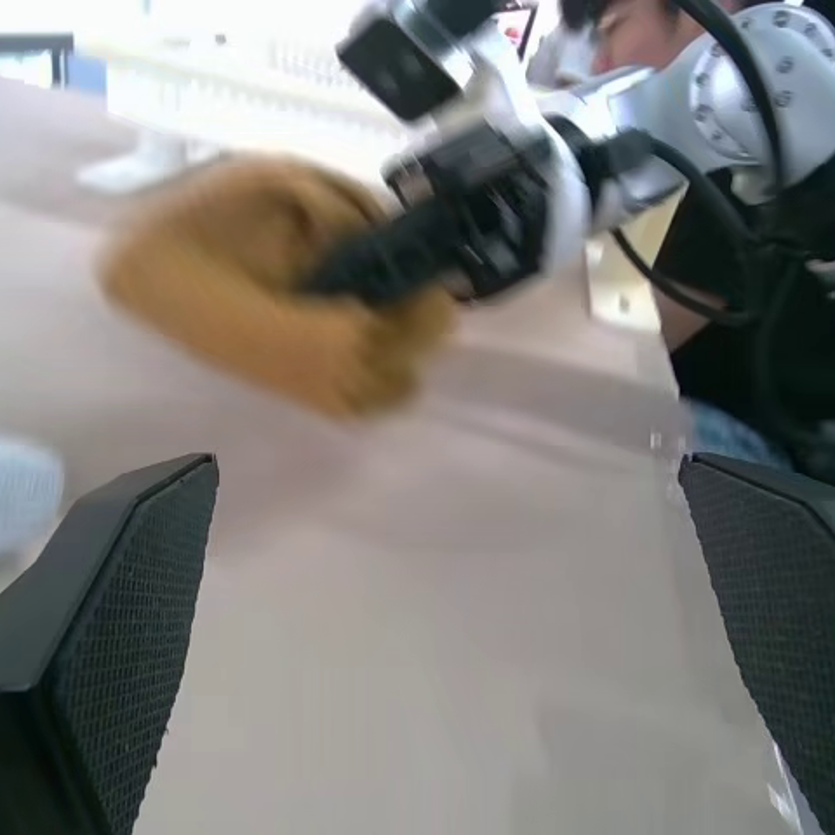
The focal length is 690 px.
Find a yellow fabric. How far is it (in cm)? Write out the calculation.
Pixel: (209, 268)
Edges: (152, 208), (434, 348)
Apparent span = √((434 − 152)² + (348 − 208)²) = 315 px
Actual span ≈ 10.8 cm
Distance = focal length × actual span / apparent span = 690 × 10.8 / 315 = 23.7 cm
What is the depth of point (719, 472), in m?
0.09
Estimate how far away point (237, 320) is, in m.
0.22
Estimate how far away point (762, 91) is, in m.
0.24
